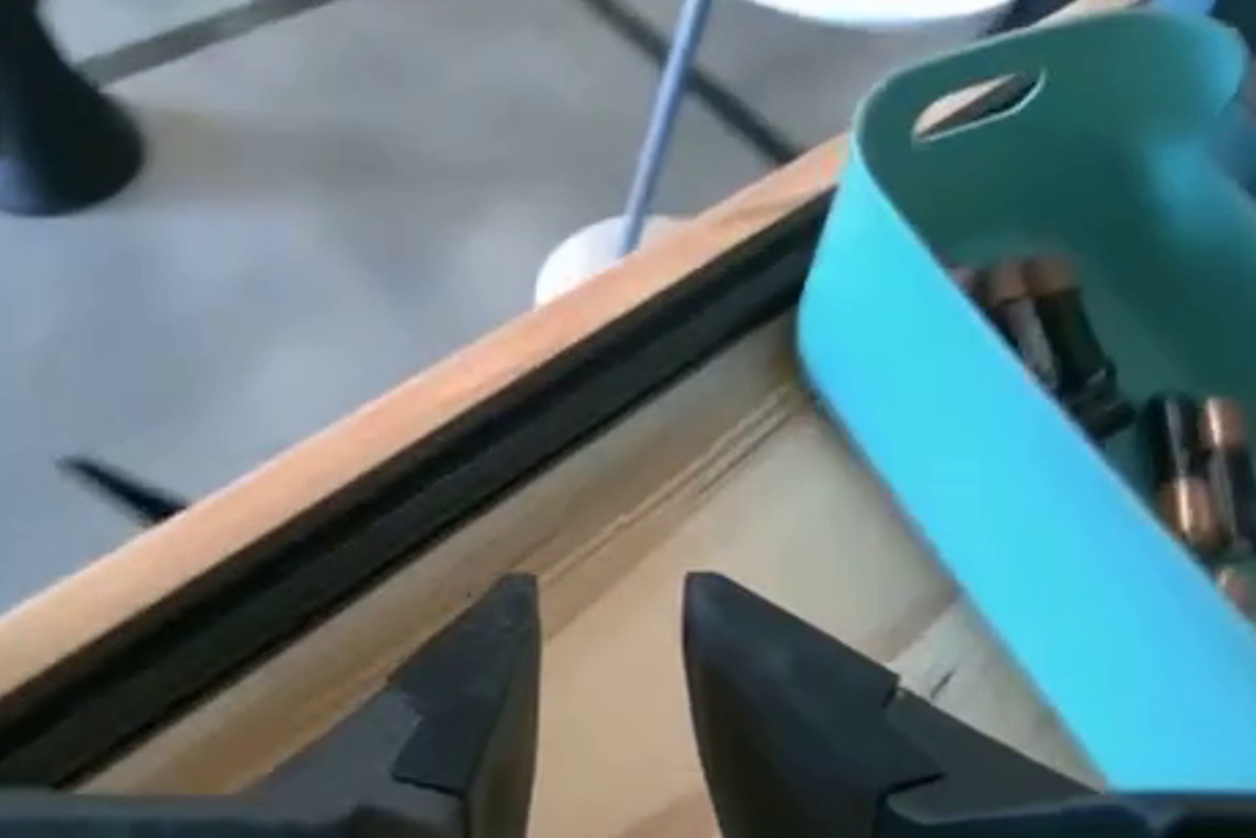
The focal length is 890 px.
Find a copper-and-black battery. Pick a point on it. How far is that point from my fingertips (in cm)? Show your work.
Where the fingertips would meet: pixel (624, 616), depth ~ 11.0 cm
Copper-and-black battery: pixel (1232, 480), depth ~ 23.7 cm
Ahead = object depth - fingertip depth = 23.7 - 11.0 = 12.7 cm
Right of the fingertips ~ 17.7 cm
Down from the fingertips ~ -1.4 cm
Distance = sqrt(ahead**2 + right**2 + down**2) = sqrt(12.7**2 + 17.7**2 + (-1.4)**2) = 21.8 cm
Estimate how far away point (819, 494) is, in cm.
25.0
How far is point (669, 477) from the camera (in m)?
0.247
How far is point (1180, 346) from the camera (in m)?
0.263
